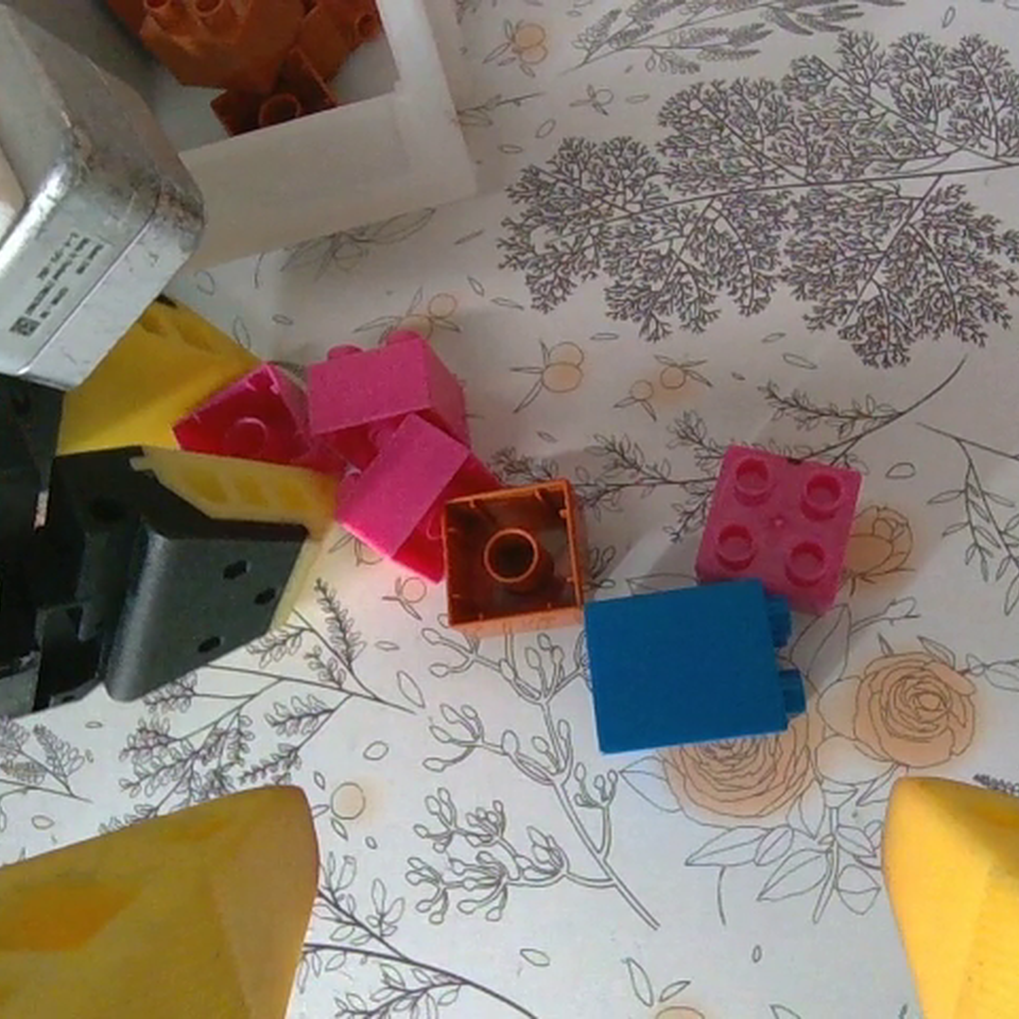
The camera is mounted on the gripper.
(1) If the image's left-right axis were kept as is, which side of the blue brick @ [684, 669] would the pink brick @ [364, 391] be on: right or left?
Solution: left
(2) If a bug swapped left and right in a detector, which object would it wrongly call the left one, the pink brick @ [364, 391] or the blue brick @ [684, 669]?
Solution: the blue brick
